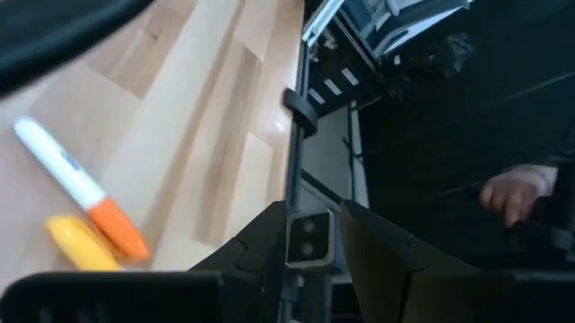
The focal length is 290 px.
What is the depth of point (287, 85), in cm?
34.6
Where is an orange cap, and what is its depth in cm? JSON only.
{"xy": [112, 222], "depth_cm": 14.7}
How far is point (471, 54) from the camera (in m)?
0.526
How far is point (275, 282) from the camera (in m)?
0.078
